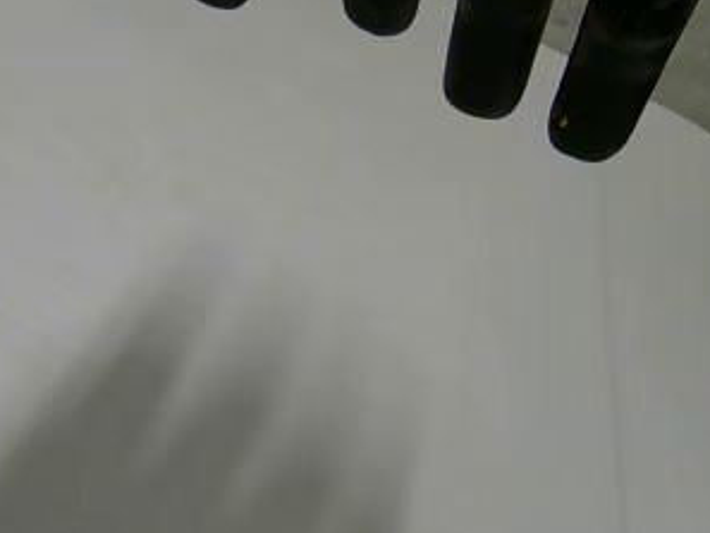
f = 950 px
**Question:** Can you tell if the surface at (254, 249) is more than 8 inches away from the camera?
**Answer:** Yes

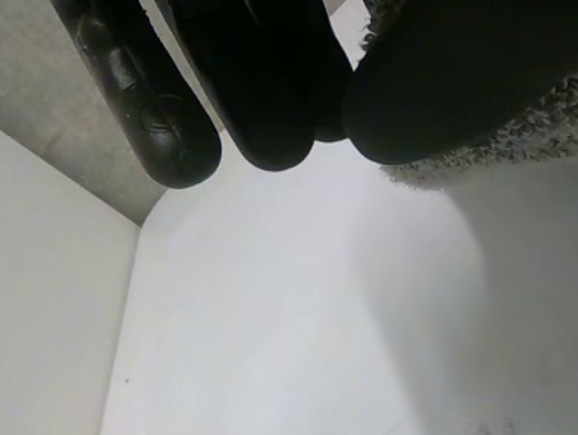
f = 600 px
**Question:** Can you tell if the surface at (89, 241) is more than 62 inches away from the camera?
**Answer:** No

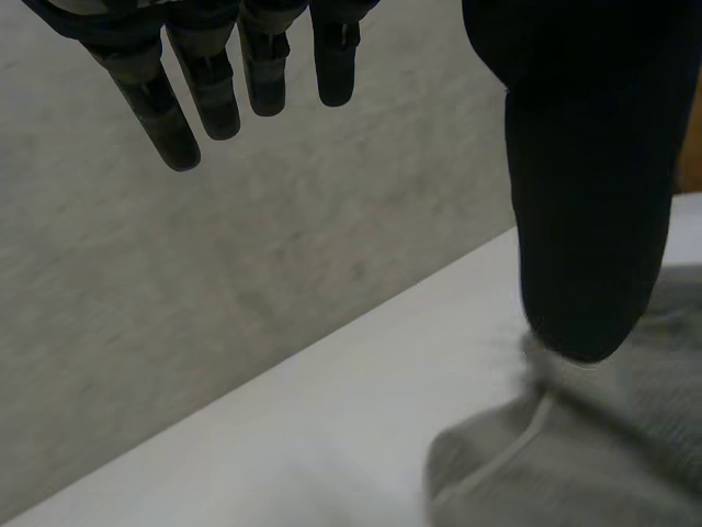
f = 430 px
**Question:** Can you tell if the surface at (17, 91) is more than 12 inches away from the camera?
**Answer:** Yes

